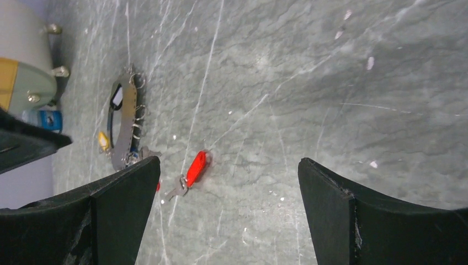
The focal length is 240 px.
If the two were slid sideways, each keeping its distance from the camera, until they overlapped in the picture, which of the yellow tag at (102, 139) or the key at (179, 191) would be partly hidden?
the yellow tag
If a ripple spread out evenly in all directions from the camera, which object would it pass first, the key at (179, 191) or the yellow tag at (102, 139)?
the key
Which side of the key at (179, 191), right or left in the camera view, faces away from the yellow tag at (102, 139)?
right
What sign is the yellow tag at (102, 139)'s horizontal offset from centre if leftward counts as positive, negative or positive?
positive
